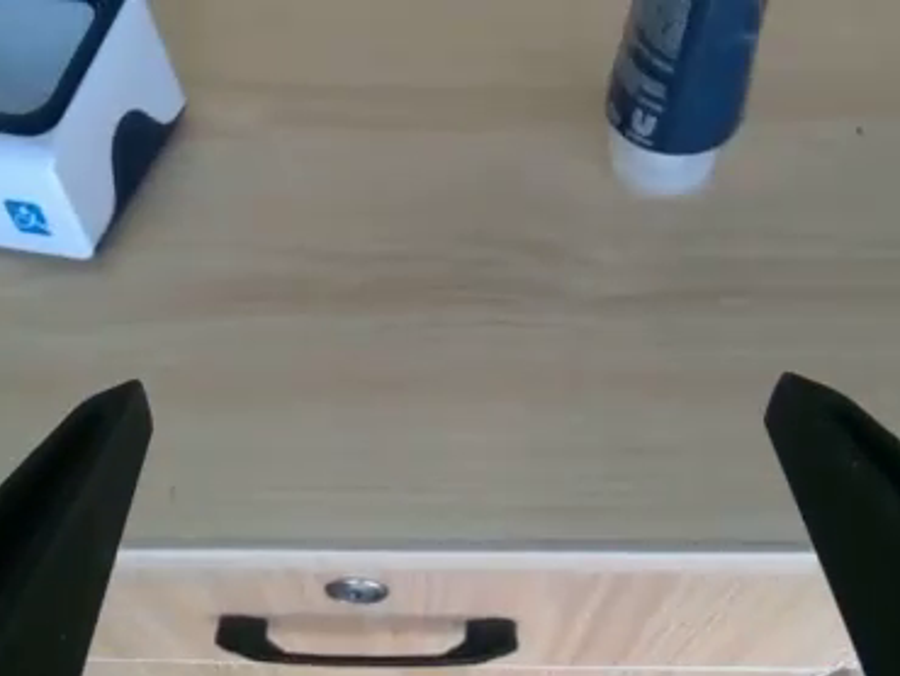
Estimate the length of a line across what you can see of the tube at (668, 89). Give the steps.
Real span: about 5.4 cm
Opposite edges: (612, 77), (743, 105)
Apparent span = sqrt((743 - 612)^2 + (105 - 77)^2) = 134 px
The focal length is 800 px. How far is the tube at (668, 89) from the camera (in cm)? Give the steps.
Depth = focal length * real span / apparent span = 800 * 5.4 / 134 = 32.2 cm
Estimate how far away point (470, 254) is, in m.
0.350
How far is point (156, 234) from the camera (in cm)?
36.8
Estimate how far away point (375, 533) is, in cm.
28.4
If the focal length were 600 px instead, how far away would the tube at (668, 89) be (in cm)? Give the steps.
Depth = focal length * real span / apparent span = 600 * 5.4 / 134 = 24.2 cm
